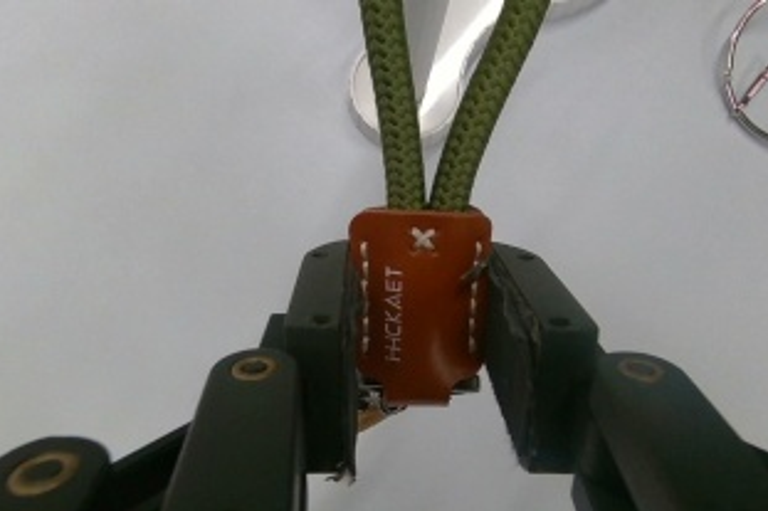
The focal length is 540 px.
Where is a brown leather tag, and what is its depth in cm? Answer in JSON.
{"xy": [418, 250], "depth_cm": 9.7}
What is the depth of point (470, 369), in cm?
10.4
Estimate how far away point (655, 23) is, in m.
0.298
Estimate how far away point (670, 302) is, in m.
0.282
